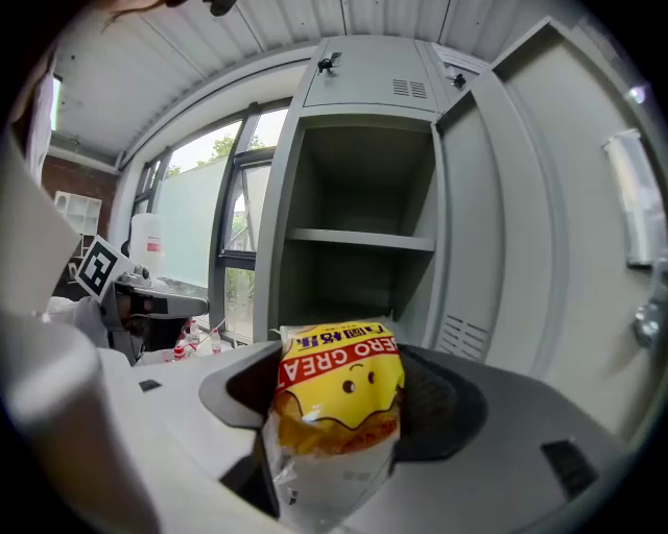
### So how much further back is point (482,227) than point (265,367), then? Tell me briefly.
Point (482,227) is farther by 2.9 in.

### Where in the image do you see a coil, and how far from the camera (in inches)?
I can't tell, because I don't see any coil.

